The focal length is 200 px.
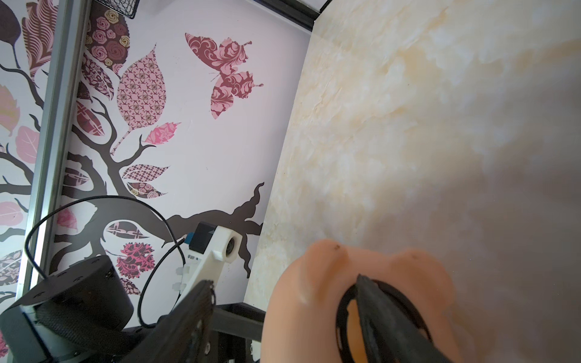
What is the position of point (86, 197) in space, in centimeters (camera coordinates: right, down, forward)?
(-41.4, 4.5, 42.7)

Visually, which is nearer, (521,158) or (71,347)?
(521,158)

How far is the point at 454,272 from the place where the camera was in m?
0.123

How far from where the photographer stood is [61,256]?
0.429 m

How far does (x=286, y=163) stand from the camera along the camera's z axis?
439mm

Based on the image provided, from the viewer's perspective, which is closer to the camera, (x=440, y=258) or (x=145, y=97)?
(x=440, y=258)

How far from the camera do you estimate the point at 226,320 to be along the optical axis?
16.0 centimetres

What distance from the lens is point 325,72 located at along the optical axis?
35.1 cm

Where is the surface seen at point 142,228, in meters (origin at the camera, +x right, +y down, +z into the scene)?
(-0.326, 0.116, 0.470)

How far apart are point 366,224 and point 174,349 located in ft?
0.568

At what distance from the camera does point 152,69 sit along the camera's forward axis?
1.412 feet

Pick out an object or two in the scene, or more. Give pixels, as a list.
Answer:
- black ring [342,310]

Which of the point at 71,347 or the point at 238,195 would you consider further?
the point at 238,195

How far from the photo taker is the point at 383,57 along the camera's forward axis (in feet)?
0.730

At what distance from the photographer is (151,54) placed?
1.397 feet

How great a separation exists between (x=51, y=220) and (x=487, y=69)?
0.662 meters

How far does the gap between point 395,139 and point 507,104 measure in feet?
0.243

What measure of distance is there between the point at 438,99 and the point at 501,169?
0.067 meters
